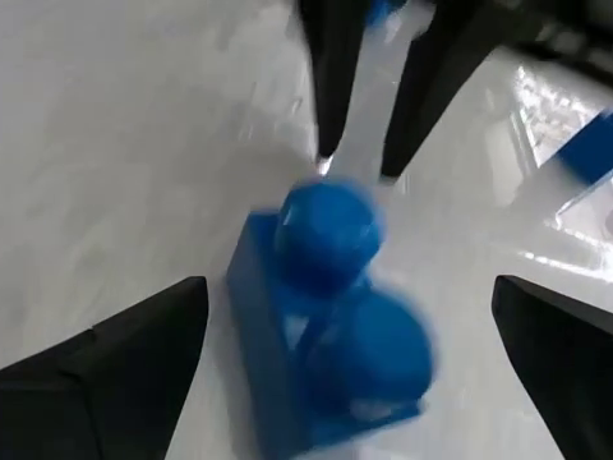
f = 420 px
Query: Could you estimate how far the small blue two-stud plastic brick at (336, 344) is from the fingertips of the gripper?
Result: The gap between the jaw tips and the small blue two-stud plastic brick at (336, 344) is about 24 mm.
